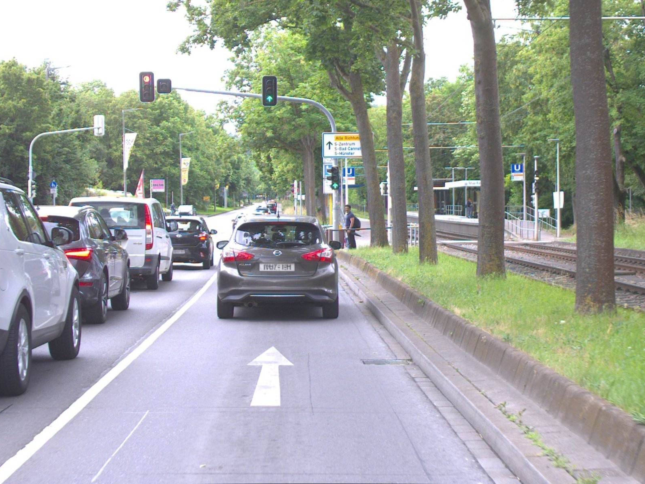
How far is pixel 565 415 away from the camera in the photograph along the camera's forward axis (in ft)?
30.1

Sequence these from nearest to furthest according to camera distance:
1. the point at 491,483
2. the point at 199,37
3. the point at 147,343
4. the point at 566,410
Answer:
the point at 491,483
the point at 566,410
the point at 147,343
the point at 199,37

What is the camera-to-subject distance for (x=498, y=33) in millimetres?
20607

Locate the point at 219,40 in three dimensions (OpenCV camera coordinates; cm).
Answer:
(-284, -551, 3805)

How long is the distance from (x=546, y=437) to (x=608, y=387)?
0.53m

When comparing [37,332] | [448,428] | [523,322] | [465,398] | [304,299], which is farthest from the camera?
[304,299]

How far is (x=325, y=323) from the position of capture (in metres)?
19.3

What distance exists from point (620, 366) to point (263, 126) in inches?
2539

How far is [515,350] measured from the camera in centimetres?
1170

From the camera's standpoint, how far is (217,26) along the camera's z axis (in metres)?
37.4

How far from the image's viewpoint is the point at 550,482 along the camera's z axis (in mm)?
7267

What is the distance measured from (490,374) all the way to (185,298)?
13851 millimetres

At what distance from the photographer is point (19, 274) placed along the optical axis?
37.2 ft

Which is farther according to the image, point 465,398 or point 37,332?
point 37,332

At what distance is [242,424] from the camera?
32.9 ft

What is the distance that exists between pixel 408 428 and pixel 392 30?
911 inches

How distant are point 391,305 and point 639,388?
13.2 meters

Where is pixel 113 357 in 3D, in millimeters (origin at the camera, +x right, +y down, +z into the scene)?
(-2208, 1212, 14604)

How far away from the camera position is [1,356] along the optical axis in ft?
35.9

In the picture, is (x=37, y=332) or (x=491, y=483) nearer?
(x=491, y=483)

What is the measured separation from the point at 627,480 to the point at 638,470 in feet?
0.25

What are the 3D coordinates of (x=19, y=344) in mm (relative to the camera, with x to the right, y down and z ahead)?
(-2468, 828, 11255)

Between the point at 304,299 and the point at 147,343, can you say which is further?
the point at 304,299
